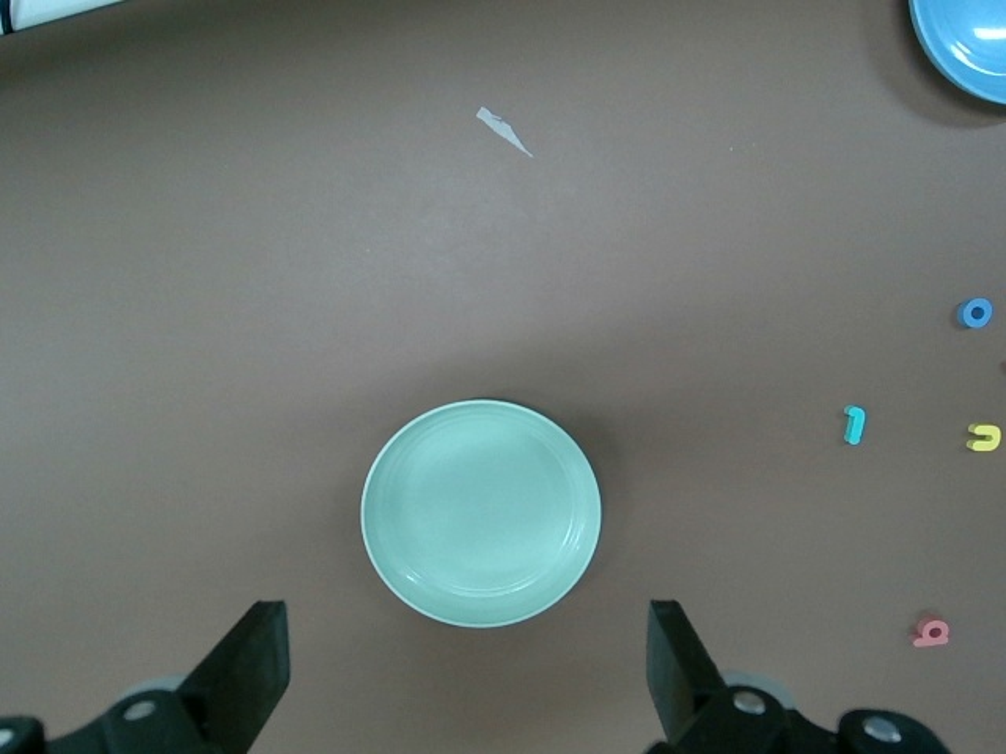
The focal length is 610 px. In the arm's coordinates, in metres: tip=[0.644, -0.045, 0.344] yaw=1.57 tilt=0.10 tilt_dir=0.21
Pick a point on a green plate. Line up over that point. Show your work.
Green plate: pixel (480, 514)
Spot straight below the gripper: (486, 380)
Gap right in the picture ≈ -0.008 m
Gap up in the picture ≈ -0.116 m
Picture right, in the arm's axes = (cos(yaw), sin(yaw)) = (cos(1.57), sin(1.57)) = (0.001, 1.000)
Picture up, in the arm's axes = (-sin(yaw), cos(yaw)) = (-1.000, 0.001)
Move = gap right · picture right + gap up · picture up = -0.008 · (0.001, 1.000) + (-0.116) · (-1.000, 0.001) = (0.116, -0.008) m
New position = tip + move = (0.644, -0.045) + (0.116, -0.008) = (0.760, -0.053) m
Distance to move = √(0.116² + (-0.008)²) = 0.116 m
Lined up already (within 0.02 m)? 0.116 ≥ 0.02, so no
